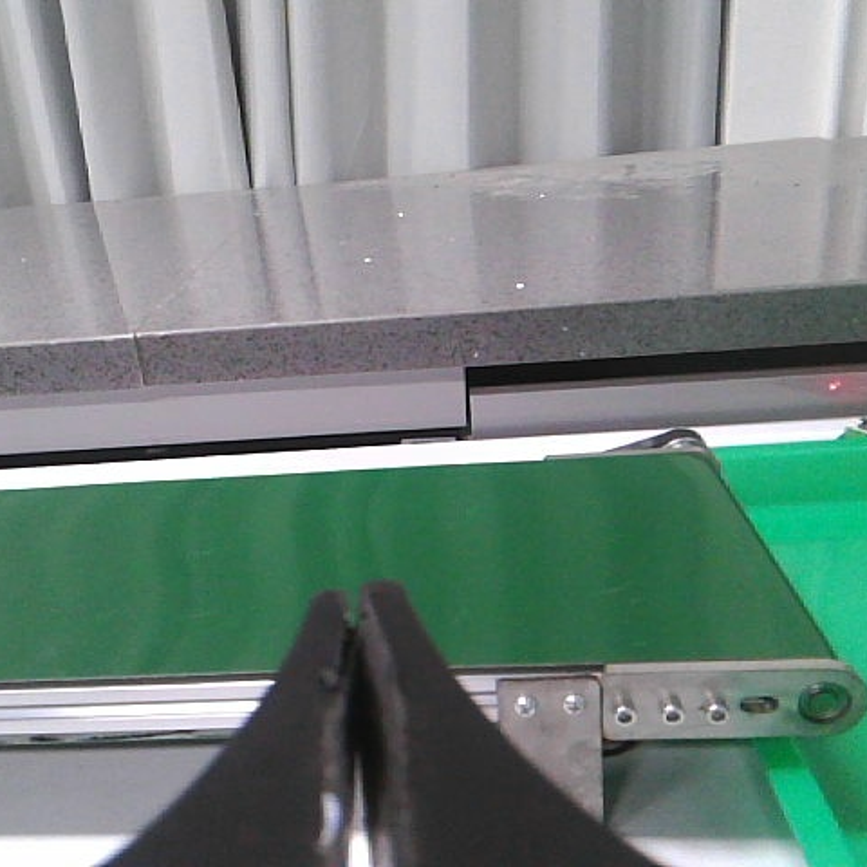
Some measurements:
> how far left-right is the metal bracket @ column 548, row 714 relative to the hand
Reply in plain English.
2.5 inches right, more or less.
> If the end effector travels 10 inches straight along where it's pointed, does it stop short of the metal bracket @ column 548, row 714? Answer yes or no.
No.
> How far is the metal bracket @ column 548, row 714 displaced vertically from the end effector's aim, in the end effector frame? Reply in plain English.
Nudge it 5.0 inches down.
